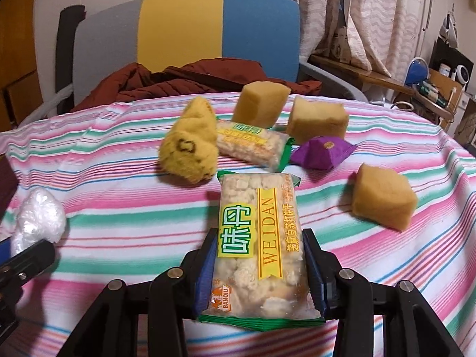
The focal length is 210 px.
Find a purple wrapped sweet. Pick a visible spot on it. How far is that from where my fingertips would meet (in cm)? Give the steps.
Where the fingertips would meet: at (261, 236), depth ≈ 12.9 cm
Purple wrapped sweet: at (320, 152), depth ≈ 20.5 cm
Ahead = object depth - fingertip depth = 20.5 - 12.9 = 7.6 cm
Right of the fingertips ≈ 6.0 cm
Down from the fingertips ≈ -6.3 cm
Total distance = sqrt(ahead^2 + right^2 + down^2) = sqrt(7.6^2 + 6.0^2 + (-6.3)^2) = 11.6 cm
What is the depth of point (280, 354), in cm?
8.4
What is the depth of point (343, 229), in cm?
16.0
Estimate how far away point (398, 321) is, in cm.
4.6
